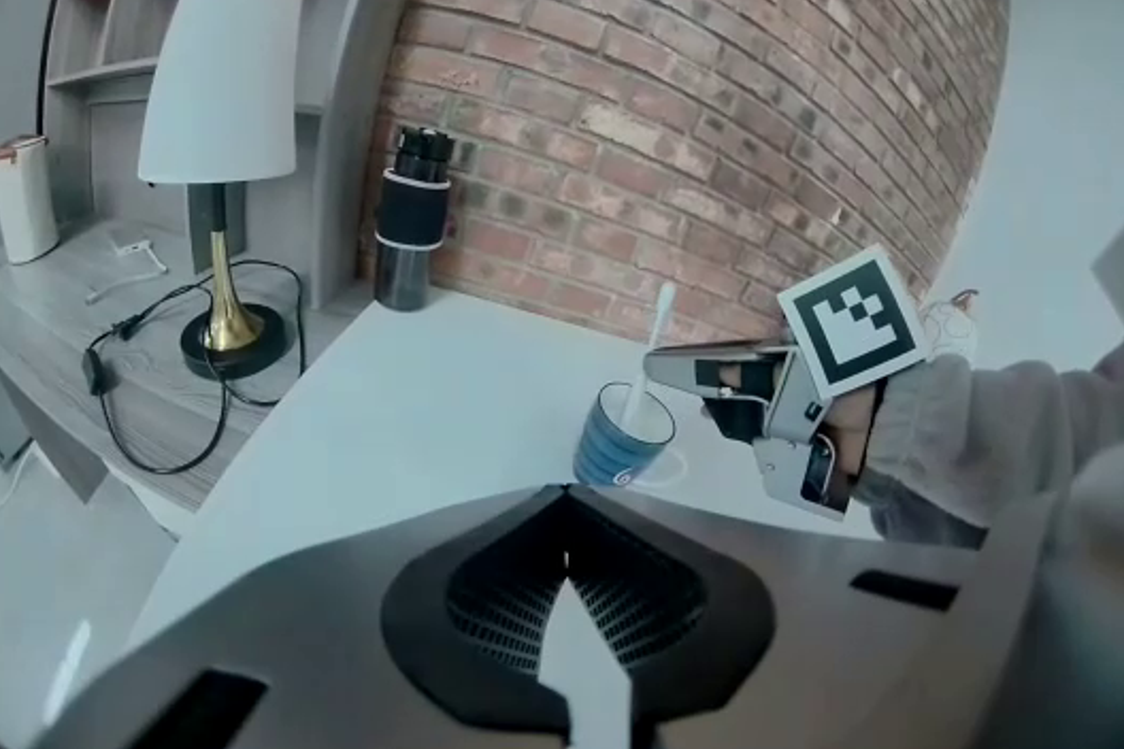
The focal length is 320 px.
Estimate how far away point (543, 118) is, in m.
0.416
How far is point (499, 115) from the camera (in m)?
0.409
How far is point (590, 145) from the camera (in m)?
0.441
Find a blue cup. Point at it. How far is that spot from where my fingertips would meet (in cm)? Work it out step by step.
Where the fingertips would meet: pixel (587, 483), depth ≈ 11.0 cm
Blue cup: pixel (612, 458), depth ≈ 25.5 cm
Forward = object depth - fingertip depth = 25.5 - 11.0 = 14.5 cm
Right of the fingertips ≈ 3.1 cm
Down from the fingertips ≈ 4.9 cm
Distance = √(forward² + right² + down²) = √(14.5² + 3.1² + 4.9²) = 15.6 cm
